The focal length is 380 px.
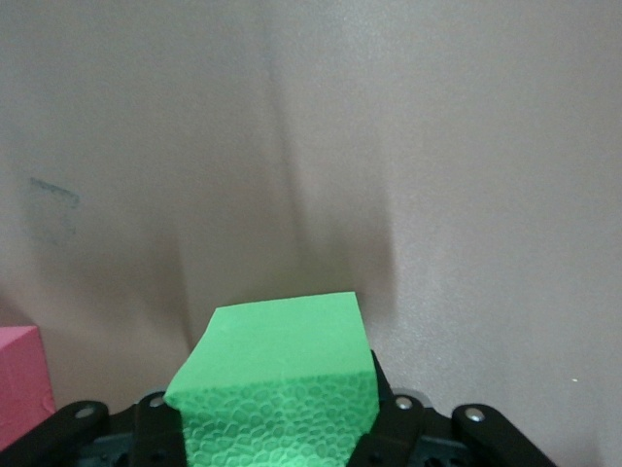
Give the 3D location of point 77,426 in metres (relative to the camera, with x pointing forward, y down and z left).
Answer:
(0.101, 0.051, 0.064)

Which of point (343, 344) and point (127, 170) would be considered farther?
point (127, 170)

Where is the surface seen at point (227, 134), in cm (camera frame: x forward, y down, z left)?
(14.8, -4.0, 3.4)

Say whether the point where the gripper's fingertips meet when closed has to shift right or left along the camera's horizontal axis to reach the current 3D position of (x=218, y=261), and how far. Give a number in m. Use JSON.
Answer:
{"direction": "left", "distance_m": 0.030}

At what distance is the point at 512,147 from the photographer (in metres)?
0.150

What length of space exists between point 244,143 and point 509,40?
10.9 cm

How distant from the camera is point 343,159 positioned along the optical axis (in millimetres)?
150

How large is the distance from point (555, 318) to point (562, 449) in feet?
0.222

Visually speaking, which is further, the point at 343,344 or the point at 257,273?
the point at 257,273

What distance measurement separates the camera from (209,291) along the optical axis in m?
0.161

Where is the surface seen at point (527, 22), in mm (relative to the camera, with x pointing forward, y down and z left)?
(141, -81, -81)

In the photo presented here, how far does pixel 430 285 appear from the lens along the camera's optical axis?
0.161 metres

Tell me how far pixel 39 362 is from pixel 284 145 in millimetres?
142

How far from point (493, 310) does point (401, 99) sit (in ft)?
0.322

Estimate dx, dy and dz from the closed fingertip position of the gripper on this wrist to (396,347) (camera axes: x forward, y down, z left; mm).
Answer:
(3, -13, -47)

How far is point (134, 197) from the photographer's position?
0.499ft

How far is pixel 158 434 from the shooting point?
9.2 cm

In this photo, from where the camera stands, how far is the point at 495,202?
155 mm

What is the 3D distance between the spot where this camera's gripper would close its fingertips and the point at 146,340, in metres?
0.066

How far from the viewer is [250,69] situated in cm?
14.3

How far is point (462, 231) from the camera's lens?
6.18 inches

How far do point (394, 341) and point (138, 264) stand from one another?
0.115 meters

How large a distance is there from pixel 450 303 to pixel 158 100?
0.145 metres

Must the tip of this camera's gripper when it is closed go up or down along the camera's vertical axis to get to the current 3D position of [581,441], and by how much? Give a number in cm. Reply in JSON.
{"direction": "down", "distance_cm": 3.5}
